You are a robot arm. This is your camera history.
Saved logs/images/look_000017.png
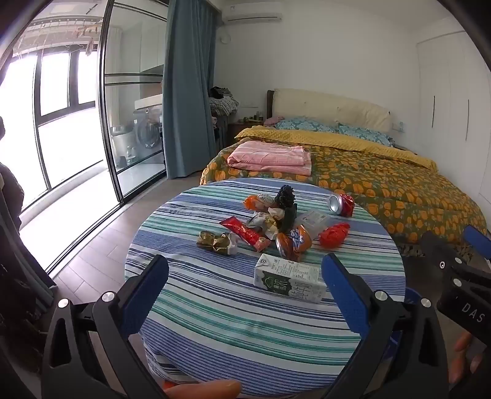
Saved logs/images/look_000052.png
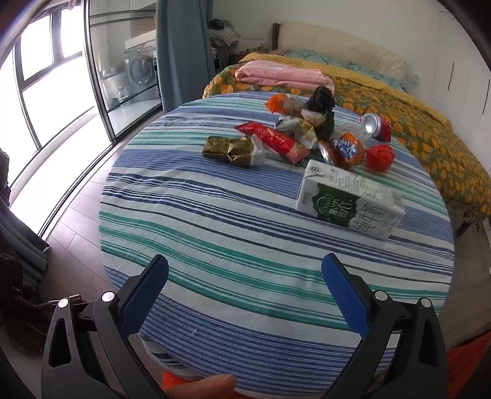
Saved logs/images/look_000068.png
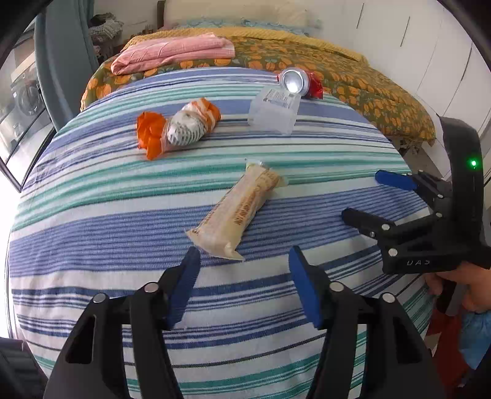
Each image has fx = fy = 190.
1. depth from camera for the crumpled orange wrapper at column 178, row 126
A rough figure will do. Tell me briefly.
Roughly 17cm from the viewpoint.
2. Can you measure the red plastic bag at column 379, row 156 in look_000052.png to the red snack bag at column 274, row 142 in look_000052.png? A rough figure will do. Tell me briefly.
Close to 18cm.
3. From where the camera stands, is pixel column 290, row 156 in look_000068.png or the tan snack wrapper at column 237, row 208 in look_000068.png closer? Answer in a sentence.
That's the tan snack wrapper at column 237, row 208 in look_000068.png.
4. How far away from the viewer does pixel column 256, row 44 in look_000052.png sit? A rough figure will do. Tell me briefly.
177cm, roughly.
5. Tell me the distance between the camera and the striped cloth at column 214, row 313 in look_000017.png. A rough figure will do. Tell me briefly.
Somewhere near 26cm.
